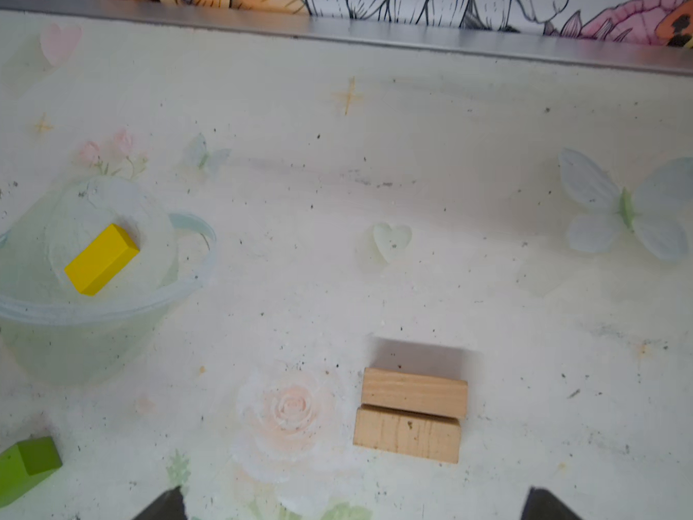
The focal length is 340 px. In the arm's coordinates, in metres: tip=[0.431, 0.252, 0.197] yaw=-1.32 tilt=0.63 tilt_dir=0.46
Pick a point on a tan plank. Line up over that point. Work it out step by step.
Tan plank: at (423, 436)
Where the gripper would land: (384, 418)
Offset right in the picture ≈ 0.027 m
Offset up in the picture ≈ -0.011 m
Picture right, in the arm's axes = (cos(yaw), sin(yaw)) = (cos(-1.32), sin(-1.32)) = (0.248, -0.969)
Picture up, in the arm's axes = (-sin(yaw), cos(yaw)) = (0.969, 0.248)
Move = offset right × picture right + offset up × picture up = 0.027 × (0.248, -0.969) + (-0.011) × (0.969, 0.248) = (-0.004, -0.029) m
Target = tip + move = (0.431, 0.252) + (-0.004, -0.029) = (0.427, 0.223) m
Distance to move = √((-0.004)² + (-0.029)²) = 0.029 m
Lined up before the move (within 0.02 m)? 0.029 ≥ 0.02, so no
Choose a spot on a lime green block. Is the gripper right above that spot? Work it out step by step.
Lime green block: at (25, 464)
Where the gripper would land: (384, 418)
Offset right in the picture ≈ -0.295 m
Offset up in the picture ≈ -0.037 m
Picture right, in the arm's axes = (cos(yaw), sin(yaw)) = (cos(-1.32), sin(-1.32)) = (0.248, -0.969)
Picture up, in the arm's axes = (-sin(yaw), cos(yaw)) = (0.969, 0.248)
Move = offset right × picture right + offset up × picture up = -0.295 × (0.248, -0.969) + (-0.037) × (0.969, 0.248) = (-0.109, 0.277) m
Target = tip + move = (0.431, 0.252) + (-0.109, 0.277) = (0.322, 0.529) m
Distance to move = √((-0.109)² + 0.277²) = 0.298 m
Lined up (within 0.02 m)? 0.298 ≥ 0.02, so no
